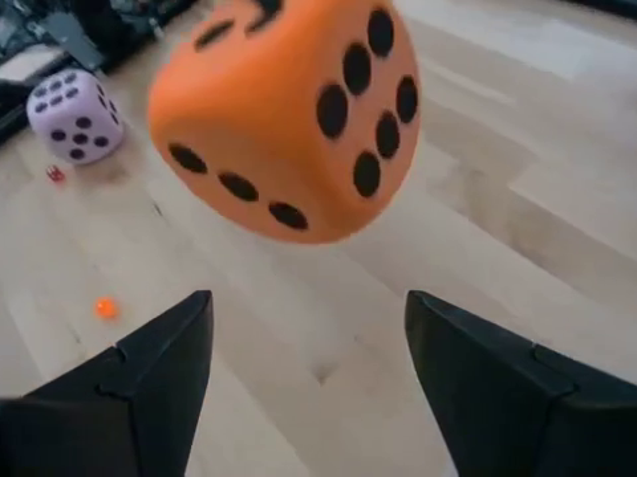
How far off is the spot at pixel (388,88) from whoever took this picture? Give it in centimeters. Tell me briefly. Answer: About 15.0cm from the camera.
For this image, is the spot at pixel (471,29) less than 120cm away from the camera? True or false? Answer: true
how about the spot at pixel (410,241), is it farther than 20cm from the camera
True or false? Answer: true
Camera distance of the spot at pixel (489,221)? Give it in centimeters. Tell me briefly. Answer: 38.2cm, roughly.
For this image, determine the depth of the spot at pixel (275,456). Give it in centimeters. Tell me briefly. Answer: The depth is 31.5cm.
